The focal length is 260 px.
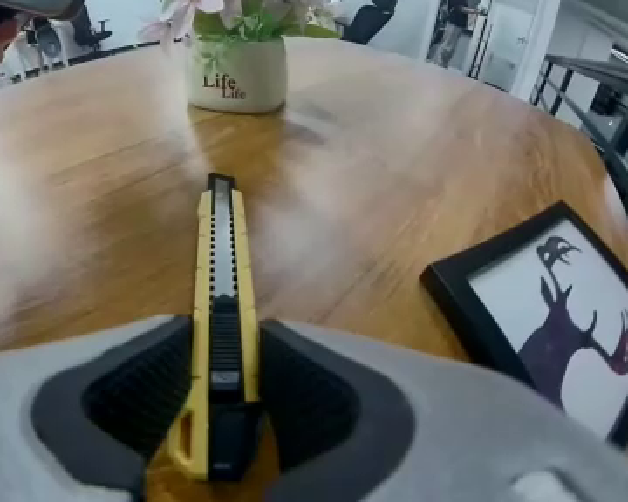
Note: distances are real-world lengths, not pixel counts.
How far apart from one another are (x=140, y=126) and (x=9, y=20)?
183 millimetres

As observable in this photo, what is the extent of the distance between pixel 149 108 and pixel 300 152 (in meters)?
0.197

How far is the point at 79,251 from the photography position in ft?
0.380

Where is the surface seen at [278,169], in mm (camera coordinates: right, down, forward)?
(-26, -64, 202)

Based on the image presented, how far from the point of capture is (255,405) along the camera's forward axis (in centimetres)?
10.9

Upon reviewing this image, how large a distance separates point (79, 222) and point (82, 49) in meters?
5.325

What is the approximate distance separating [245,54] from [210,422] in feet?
0.934

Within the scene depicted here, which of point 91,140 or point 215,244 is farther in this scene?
point 91,140

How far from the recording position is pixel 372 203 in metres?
0.199

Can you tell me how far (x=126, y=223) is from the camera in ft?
0.449

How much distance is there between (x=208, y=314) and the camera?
0.355ft

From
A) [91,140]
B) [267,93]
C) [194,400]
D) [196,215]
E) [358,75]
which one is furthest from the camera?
[358,75]

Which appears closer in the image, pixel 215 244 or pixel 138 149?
pixel 215 244

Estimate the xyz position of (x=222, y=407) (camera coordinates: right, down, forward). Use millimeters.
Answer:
(-34, 69, 105)

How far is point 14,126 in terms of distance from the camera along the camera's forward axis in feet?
0.539

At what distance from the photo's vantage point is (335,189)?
0.659ft

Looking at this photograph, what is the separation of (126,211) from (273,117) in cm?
19.0

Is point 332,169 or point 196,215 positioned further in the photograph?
point 332,169

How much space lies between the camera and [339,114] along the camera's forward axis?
29.3 cm

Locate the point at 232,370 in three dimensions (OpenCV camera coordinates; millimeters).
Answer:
(-32, 52, 109)

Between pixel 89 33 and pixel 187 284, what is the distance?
5.305 metres

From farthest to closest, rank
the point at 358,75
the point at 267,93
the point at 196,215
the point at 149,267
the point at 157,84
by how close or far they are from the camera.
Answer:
1. the point at 358,75
2. the point at 157,84
3. the point at 267,93
4. the point at 196,215
5. the point at 149,267

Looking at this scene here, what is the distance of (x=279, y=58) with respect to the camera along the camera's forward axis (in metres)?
0.233
